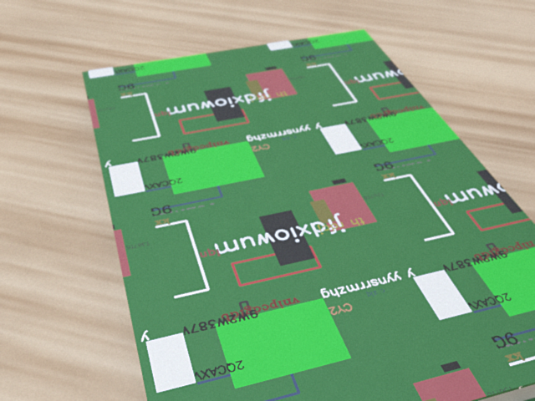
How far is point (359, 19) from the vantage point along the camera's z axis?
1.111ft

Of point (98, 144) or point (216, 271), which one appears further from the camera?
point (98, 144)

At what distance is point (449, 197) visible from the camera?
0.219 meters

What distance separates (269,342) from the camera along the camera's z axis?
17.6cm

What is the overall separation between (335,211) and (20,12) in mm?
218

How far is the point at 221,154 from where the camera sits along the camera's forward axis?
0.774 feet

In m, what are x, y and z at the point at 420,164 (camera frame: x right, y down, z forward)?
(0.051, -0.012, 0.232)

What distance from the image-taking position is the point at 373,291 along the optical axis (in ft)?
0.622

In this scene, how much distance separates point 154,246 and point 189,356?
0.041 meters

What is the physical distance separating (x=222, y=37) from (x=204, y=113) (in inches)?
3.29

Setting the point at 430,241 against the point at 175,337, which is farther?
the point at 430,241

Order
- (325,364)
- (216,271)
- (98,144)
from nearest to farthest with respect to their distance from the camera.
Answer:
(325,364)
(216,271)
(98,144)

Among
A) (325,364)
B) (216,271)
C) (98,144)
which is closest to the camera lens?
(325,364)

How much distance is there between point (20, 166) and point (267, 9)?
0.156 meters

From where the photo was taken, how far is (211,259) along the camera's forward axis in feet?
0.652

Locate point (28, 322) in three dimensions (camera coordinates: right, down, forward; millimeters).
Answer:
(-69, 35, 198)

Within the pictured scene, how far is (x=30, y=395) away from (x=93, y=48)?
0.185 metres

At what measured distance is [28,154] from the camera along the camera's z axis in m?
0.257

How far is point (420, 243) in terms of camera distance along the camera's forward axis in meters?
0.203

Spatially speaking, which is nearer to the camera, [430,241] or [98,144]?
[430,241]

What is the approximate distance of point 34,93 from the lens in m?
0.289

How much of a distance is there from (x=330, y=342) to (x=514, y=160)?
0.390 ft

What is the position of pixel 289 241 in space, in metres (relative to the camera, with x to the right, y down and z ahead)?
(0.007, 0.012, 0.204)
